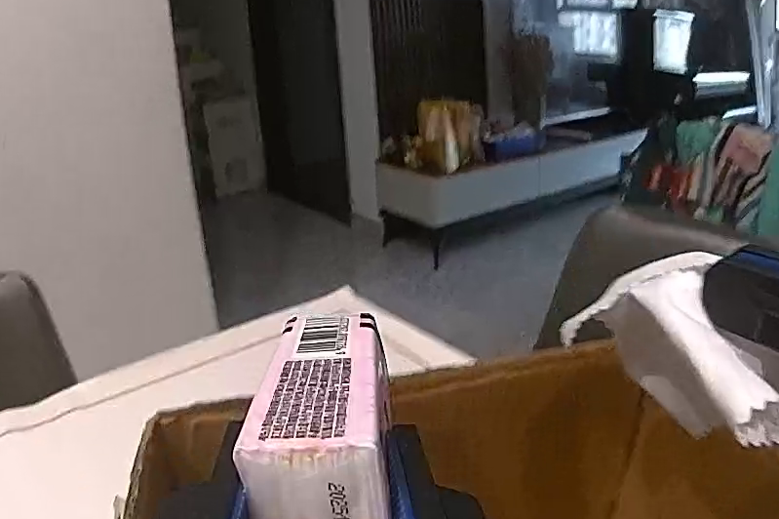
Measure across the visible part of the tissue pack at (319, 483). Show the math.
Actual span ≈ 2.3 cm
Endpoints: (245, 486), (386, 482)
Span in the image = √((386 - 245)² + (486 - 482)²) = 141 px
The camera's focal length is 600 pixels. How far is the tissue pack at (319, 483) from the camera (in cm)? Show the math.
Depth = focal length × actual span / span in the image = 600 × 2.3 / 141 = 9.8 cm
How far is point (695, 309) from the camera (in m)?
0.13
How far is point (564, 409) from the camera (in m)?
0.25
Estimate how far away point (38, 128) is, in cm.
114.0
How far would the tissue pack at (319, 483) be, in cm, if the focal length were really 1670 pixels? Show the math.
Depth = focal length × actual span / span in the image = 1670 × 2.3 / 141 = 27.2 cm
